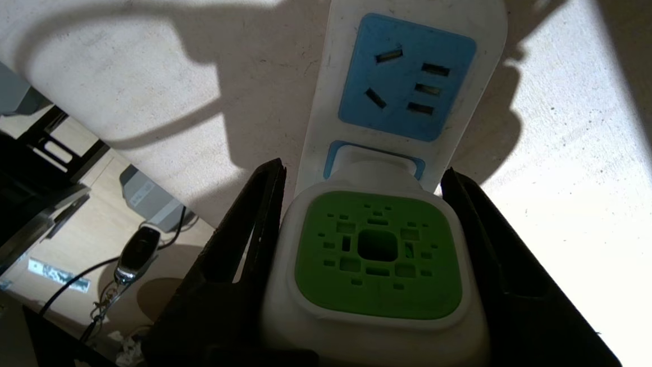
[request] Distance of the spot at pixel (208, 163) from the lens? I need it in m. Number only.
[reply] 0.19
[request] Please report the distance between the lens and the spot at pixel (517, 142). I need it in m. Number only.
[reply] 0.15
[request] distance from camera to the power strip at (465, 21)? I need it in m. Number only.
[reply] 0.10
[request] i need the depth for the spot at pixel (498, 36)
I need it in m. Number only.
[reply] 0.11
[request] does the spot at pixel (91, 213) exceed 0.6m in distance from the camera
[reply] yes
